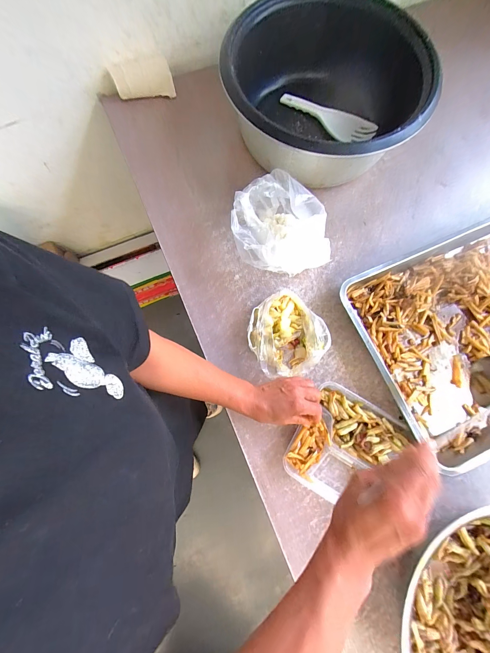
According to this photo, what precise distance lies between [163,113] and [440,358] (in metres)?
0.886

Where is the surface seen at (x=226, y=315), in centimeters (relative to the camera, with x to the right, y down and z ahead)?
(-3.8, -2.3, 55.1)

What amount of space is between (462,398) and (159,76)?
1.018 meters

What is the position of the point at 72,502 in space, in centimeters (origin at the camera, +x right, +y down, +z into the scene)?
(-10.4, 10.7, 16.0)

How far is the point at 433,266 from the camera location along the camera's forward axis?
57.4cm

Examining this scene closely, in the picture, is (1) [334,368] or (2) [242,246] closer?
(2) [242,246]

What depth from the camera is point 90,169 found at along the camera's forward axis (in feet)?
2.912

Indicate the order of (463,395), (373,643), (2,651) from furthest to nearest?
(463,395), (373,643), (2,651)

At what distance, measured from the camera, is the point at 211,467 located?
1.203 m

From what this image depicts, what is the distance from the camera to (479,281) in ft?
1.817

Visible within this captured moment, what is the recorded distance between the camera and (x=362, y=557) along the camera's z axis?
255mm

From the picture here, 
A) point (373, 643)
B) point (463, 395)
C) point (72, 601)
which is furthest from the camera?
point (463, 395)

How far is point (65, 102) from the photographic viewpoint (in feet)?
2.304

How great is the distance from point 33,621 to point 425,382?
0.613m

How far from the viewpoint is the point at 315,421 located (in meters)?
0.472

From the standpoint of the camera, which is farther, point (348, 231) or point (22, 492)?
point (348, 231)

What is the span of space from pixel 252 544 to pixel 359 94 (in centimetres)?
166.5

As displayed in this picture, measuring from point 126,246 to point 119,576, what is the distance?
1.236m

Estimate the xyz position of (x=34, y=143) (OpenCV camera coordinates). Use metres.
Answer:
(-0.598, -0.520, 0.750)

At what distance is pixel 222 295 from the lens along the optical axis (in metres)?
0.561

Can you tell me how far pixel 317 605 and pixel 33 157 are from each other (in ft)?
3.781

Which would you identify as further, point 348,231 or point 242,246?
point 348,231

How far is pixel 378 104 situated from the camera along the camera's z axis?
2.652ft
